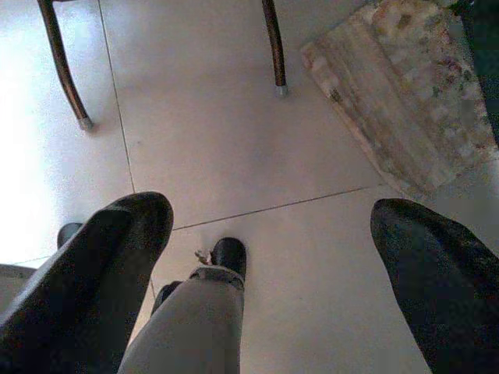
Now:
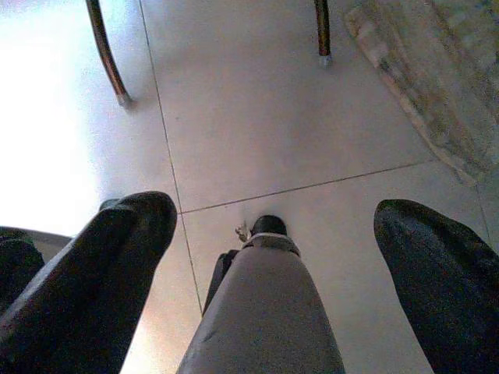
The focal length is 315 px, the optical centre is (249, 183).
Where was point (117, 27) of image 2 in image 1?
[79, 53]
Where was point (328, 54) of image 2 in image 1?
[284, 84]
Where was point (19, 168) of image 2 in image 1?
out of view
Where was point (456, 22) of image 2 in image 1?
[399, 60]
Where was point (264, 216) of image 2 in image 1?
[224, 239]
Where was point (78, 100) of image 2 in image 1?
[37, 123]
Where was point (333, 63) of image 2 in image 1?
[289, 93]
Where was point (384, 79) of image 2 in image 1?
[336, 109]
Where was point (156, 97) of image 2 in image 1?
[118, 122]
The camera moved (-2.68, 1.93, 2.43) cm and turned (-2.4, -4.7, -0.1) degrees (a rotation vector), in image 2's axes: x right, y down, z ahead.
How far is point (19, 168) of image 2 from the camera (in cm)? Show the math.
Match in image 1: out of view, so can't triangulate
Depth by eye ≈ 63.1 cm
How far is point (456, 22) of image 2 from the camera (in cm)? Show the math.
Match in image 1: (399, 60)
Lens distortion: small
Corrected for the turn = (399, 60) rotated by (2.4, 4.7, 0.1) degrees = (435, 39)
Parallax in x = 435 − 456 = -21 px
Pixels from centre = 435 − 249 = 186 px
Depth = (focal length × move right − pixels from centre × move ahead) / parallax = (315 × (-2.68) − 186 × 2.43) / (-21) = (-844.2 − 451.98) / (-21) = -1296.18 / (-21) = 61.7 cm
